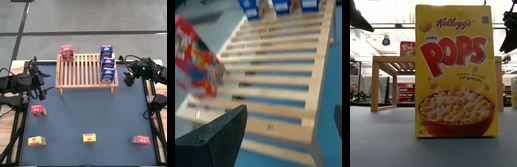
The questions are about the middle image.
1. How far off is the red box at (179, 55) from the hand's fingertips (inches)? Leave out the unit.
7.5
